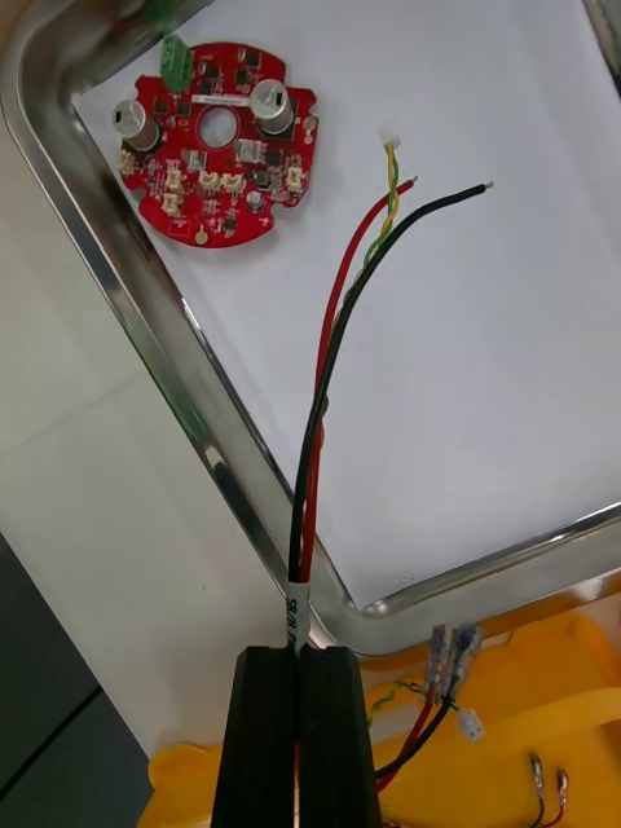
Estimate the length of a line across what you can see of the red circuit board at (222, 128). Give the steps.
Physical size ~ 9.1 cm
Edges: (196, 246), (242, 45)
Size in the image = sqrt((242 - 196)**2 + (246 - 45)**2) = 206 px
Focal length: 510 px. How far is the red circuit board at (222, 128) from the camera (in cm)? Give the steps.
Distance = focal length * physical size / size in the image = 510 * 9.1 / 206 = 22.5 cm
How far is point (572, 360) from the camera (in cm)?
23.8
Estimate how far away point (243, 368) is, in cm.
26.2
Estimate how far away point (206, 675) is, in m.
0.315
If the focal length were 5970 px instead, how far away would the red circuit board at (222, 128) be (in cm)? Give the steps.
Distance = focal length * physical size / size in the image = 5970 * 9.1 / 206 = 263.7 cm
